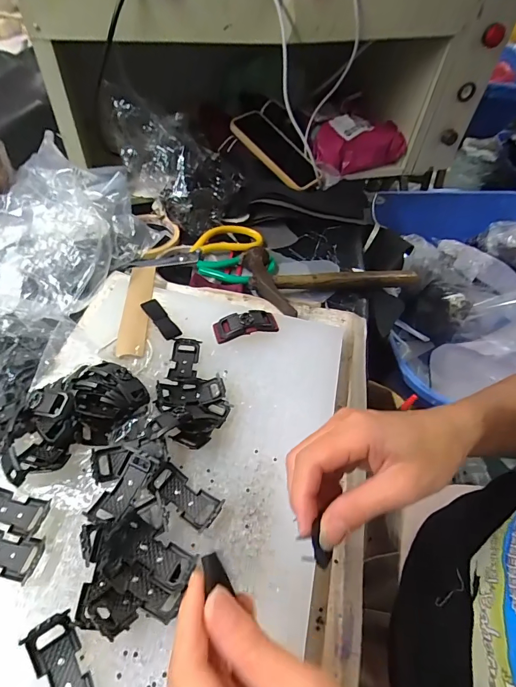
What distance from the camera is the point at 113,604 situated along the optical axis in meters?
0.241

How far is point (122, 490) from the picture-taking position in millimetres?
292

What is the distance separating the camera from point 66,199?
1.545 ft

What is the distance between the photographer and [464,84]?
2.004 ft

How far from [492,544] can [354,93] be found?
0.795m

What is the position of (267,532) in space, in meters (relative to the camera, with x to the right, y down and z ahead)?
(0.007, 0.139, 0.284)

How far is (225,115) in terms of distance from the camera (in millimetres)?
689

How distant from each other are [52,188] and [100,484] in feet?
1.187

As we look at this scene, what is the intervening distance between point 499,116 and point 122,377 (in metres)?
1.380

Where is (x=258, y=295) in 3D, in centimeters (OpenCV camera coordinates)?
(0.0, -5.9, 46.9)

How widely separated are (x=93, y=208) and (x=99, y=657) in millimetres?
467

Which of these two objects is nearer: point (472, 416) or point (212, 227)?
point (472, 416)

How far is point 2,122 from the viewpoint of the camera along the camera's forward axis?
66.1 centimetres

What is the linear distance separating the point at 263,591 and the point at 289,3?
0.625m

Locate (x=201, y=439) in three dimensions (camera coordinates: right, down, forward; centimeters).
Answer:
(-4.5, 7.6, 30.6)

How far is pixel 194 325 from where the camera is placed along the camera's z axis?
0.400m

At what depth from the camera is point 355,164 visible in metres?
0.677

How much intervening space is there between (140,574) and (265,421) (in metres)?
0.147

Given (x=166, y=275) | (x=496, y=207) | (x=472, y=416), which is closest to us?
(x=472, y=416)

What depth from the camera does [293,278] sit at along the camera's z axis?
0.483 m

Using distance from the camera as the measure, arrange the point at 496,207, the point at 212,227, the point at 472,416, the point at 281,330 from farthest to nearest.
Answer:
the point at 496,207, the point at 212,227, the point at 281,330, the point at 472,416

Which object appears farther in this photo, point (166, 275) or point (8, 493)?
point (166, 275)

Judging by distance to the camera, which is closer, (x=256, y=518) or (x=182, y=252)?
(x=256, y=518)
